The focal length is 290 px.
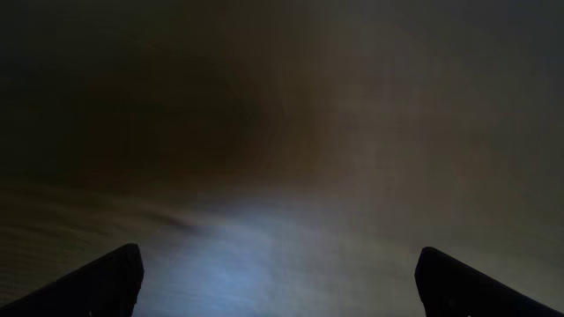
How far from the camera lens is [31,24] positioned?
0.18m

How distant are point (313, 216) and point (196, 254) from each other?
90 millimetres

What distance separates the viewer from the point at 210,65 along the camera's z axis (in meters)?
0.21

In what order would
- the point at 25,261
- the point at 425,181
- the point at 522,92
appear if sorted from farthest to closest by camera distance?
the point at 522,92, the point at 425,181, the point at 25,261

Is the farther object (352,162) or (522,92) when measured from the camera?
(522,92)

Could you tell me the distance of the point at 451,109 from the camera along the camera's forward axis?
25.0cm

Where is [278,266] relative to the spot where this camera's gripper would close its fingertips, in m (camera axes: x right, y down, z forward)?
(0.001, 0.044, 0.115)

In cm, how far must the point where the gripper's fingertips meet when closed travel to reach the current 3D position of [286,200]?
12.0

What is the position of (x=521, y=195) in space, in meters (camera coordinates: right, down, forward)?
(0.228, 0.034, 0.262)

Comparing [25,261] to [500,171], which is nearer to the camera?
[25,261]

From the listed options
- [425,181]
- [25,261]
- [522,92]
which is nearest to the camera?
[25,261]

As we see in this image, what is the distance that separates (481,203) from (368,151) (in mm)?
120

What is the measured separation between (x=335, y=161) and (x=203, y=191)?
10.3 cm

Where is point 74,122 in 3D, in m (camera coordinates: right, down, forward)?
(-0.134, -0.024, 0.188)

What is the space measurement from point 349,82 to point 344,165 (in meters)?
0.07

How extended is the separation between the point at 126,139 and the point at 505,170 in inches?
12.63

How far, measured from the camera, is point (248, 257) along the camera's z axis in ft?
0.68

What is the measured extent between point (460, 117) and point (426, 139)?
41 millimetres

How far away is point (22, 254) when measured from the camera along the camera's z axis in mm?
178

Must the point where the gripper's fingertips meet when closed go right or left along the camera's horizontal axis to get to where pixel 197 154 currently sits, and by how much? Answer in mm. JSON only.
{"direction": "left", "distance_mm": 56}

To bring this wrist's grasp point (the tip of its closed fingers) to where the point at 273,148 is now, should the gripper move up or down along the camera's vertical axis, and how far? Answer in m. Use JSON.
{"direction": "up", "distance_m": 0.044}

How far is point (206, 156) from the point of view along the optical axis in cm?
20.5

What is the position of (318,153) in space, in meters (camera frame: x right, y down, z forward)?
(0.033, -0.004, 0.223)

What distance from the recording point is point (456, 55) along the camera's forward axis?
0.25 meters

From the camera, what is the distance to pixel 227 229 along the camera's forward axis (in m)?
0.21

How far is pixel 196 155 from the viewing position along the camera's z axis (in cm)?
20.4

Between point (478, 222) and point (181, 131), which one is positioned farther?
point (478, 222)
